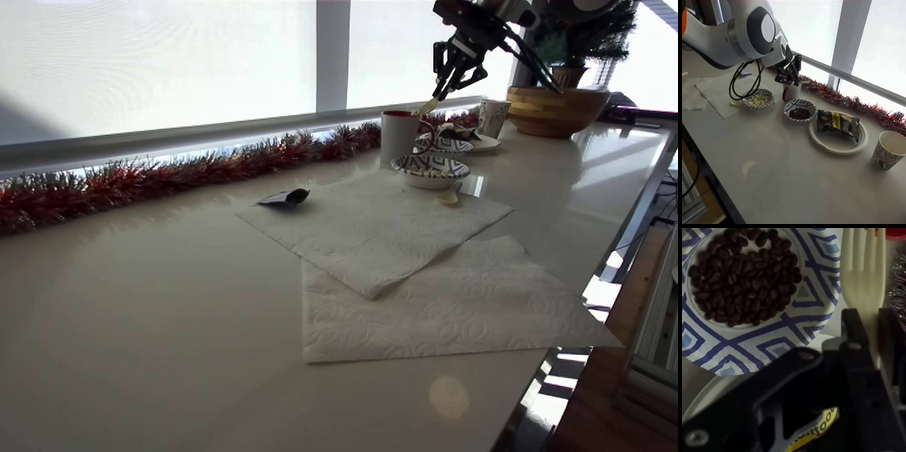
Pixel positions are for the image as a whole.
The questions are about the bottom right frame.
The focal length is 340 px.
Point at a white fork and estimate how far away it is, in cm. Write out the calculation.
Location: (863, 282)
Edge pixels: (840, 274), (886, 276)
Size in the image = sqrt((886 - 840)^2 + (276 - 274)^2) = 46 px
True size ≈ 2.4 cm
Depth = focal length * true size / size in the image = 340 * 2.4 / 46 = 17.7 cm
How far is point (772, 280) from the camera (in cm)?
29.2
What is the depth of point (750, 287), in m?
0.28
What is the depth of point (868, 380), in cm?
9.9
